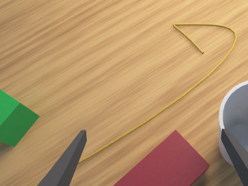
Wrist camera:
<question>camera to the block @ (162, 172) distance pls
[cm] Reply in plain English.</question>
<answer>The camera sees the block @ (162, 172) at a depth of 25.0 cm.</answer>
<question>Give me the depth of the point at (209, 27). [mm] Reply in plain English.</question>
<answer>The point at (209, 27) sits 347 mm from the camera.</answer>
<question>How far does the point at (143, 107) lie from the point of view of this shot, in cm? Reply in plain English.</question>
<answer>The camera sees the point at (143, 107) at a depth of 31.7 cm.</answer>
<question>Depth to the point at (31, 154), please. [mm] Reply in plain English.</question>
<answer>Looking through the camera, the point at (31, 154) is about 321 mm away.</answer>
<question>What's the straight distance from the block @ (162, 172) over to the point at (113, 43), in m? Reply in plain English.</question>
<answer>The direct distance between the block @ (162, 172) and the point at (113, 43) works out to 0.193 m.</answer>
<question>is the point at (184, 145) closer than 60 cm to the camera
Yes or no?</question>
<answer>Yes.</answer>
